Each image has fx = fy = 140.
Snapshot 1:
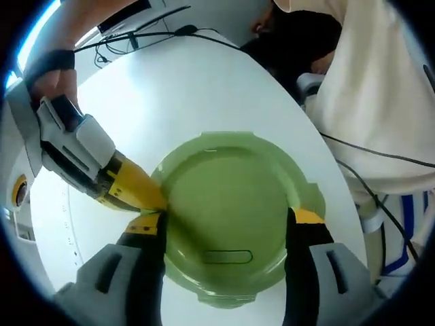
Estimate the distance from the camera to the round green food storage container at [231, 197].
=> 12.4 cm
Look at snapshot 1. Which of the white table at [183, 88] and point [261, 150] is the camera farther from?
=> the white table at [183, 88]
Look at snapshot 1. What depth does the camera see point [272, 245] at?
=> 10.5 cm
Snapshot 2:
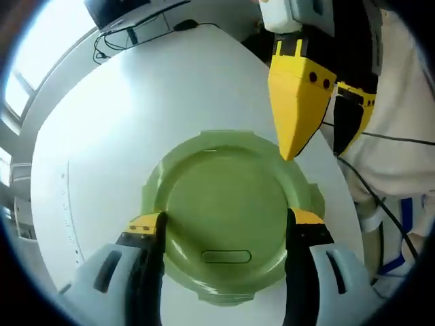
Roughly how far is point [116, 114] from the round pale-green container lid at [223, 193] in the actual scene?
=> 29.7 cm
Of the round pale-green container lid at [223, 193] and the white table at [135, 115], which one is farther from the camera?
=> the white table
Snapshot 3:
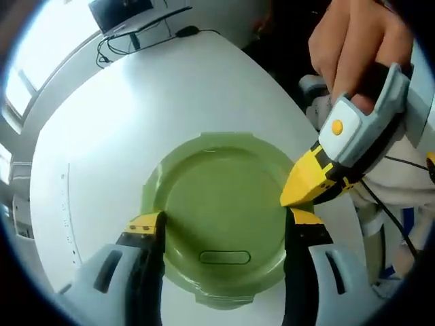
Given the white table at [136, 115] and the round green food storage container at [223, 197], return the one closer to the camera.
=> the round green food storage container
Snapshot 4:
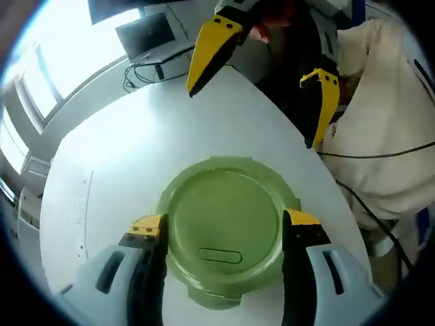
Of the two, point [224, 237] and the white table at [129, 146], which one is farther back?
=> the white table at [129, 146]
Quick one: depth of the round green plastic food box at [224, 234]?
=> 13.4 cm
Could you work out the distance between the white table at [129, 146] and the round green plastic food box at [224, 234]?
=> 34.1 cm
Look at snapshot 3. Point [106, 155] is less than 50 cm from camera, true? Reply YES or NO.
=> YES
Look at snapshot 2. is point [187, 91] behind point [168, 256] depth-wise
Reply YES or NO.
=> YES
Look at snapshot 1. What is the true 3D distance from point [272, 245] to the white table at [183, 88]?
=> 30.7 cm
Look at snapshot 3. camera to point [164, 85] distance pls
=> 28.7 cm
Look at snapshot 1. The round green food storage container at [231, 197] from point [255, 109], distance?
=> 18.1 cm
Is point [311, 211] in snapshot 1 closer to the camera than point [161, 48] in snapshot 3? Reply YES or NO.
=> YES
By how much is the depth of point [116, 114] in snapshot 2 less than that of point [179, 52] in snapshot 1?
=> 9.7 cm
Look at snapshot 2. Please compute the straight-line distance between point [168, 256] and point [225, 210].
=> 7.0 cm
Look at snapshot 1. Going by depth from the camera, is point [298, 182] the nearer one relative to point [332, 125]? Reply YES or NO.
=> YES
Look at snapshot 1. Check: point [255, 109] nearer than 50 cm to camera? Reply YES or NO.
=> YES
